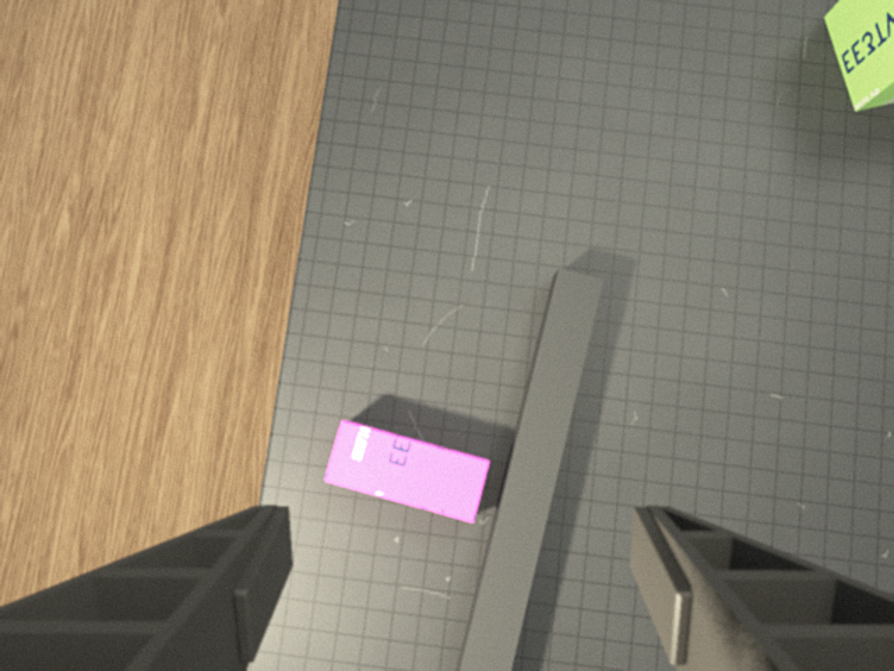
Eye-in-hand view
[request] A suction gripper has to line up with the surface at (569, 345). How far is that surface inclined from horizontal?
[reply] 0 degrees.
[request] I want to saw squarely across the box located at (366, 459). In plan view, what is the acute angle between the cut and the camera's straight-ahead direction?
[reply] 15 degrees.
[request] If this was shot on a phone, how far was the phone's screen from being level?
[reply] 8 degrees.
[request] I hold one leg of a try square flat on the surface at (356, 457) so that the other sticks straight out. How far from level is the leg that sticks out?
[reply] 90 degrees.
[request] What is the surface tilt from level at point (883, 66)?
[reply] 90 degrees.
